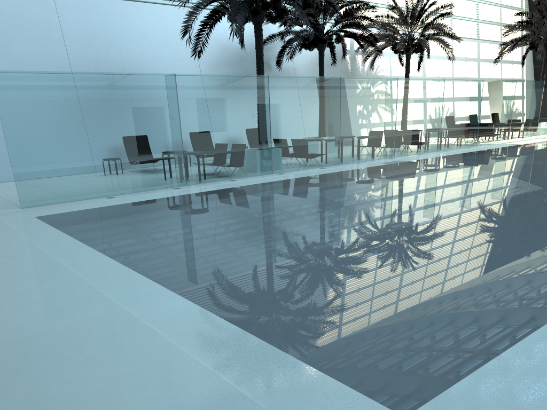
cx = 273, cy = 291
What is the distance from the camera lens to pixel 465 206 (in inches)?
326

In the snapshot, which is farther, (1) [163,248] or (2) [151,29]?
(2) [151,29]

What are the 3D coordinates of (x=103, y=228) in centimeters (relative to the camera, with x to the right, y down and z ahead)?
(-286, -107, 785)

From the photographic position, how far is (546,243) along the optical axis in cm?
589

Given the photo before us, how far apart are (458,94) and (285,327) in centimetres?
1811

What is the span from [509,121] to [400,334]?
21849 mm

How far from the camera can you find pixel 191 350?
11.5ft

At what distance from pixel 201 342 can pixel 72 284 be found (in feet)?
7.07

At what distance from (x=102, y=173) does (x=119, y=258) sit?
5.44m

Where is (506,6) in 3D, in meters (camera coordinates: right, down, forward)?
(16.13, -19.77, 32.29)

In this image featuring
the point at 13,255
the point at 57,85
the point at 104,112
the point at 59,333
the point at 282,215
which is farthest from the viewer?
the point at 104,112

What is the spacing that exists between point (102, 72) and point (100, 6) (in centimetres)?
823

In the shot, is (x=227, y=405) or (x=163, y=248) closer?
(x=227, y=405)

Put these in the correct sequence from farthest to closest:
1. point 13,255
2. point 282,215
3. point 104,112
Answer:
point 104,112 → point 282,215 → point 13,255

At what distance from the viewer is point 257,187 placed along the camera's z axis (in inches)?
458

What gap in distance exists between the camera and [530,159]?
1478 centimetres

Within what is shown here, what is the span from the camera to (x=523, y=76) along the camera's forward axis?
34206 mm

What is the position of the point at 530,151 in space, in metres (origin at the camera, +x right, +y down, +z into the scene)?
(9.53, -5.18, 17.25)

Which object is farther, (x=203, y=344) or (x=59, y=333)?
(x=59, y=333)

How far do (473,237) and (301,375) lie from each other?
4252 mm

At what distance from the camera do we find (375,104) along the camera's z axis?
15.7 meters

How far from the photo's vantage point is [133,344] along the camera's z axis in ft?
11.9

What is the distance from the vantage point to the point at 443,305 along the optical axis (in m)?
4.19
